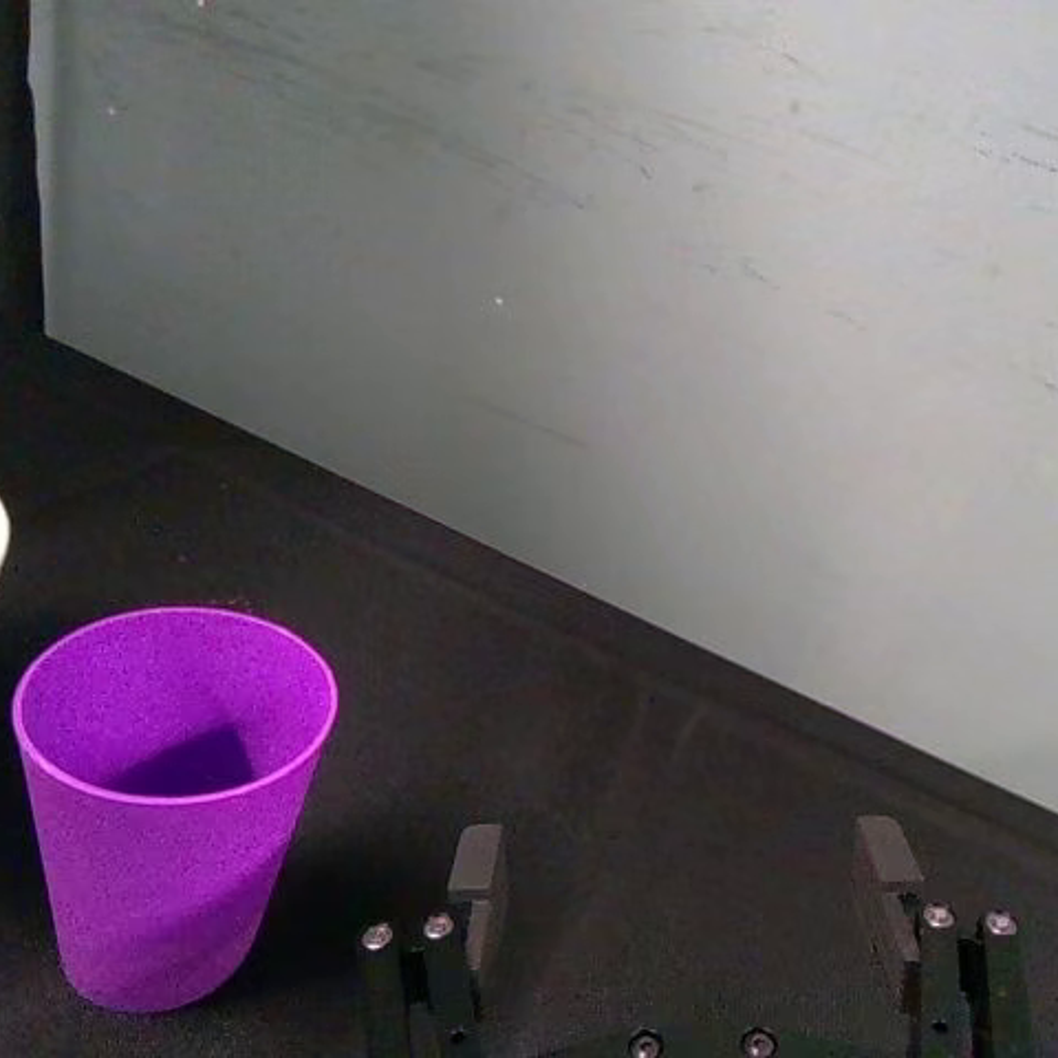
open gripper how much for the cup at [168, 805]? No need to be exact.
2 inches
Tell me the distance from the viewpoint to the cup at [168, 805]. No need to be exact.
6 inches
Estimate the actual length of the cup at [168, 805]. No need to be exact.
4 inches
